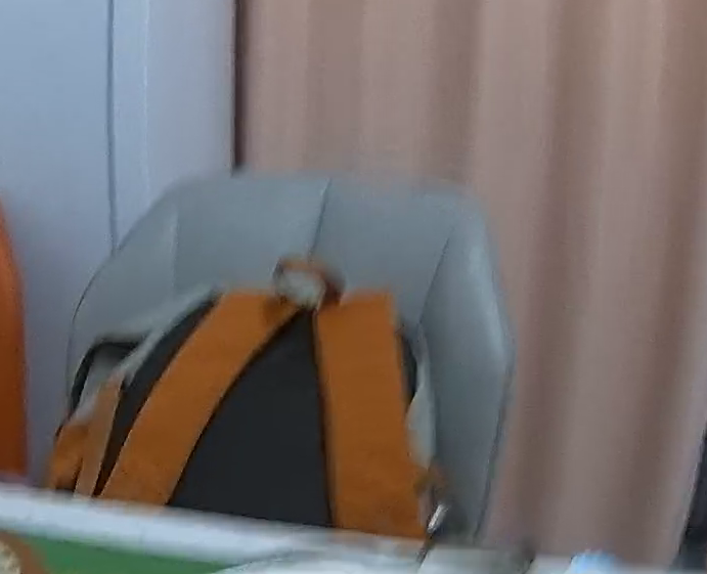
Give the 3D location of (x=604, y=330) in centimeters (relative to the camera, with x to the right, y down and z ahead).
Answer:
(46.9, 7.3, 138.5)

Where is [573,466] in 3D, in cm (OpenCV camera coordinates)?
(43.0, 34.1, 142.0)

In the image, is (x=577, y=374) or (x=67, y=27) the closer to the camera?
(x=67, y=27)

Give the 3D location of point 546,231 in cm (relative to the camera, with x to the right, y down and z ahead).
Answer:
(35.6, -10.9, 139.3)

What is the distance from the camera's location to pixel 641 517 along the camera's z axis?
1.440m

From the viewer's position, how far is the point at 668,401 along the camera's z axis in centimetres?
139.4

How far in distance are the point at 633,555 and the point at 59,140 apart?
1337 millimetres

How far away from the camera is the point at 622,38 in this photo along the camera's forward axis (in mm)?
1291

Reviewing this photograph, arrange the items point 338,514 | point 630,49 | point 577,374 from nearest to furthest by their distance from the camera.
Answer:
point 338,514 → point 630,49 → point 577,374

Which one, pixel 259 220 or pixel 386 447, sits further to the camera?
pixel 259 220

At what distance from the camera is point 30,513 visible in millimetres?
416

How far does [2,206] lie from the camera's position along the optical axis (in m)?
1.022

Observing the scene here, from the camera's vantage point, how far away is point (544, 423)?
144.1 cm

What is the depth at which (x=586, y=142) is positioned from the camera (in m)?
1.340

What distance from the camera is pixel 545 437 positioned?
1442 mm

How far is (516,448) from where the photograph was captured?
1.456 m

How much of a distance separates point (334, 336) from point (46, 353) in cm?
56.4

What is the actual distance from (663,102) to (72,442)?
1.155m

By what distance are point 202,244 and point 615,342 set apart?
88.1cm

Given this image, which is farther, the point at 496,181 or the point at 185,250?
the point at 496,181

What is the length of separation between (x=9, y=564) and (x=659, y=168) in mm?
1280

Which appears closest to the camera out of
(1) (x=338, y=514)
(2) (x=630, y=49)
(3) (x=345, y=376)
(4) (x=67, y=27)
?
(1) (x=338, y=514)

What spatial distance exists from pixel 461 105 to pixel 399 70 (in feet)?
0.430
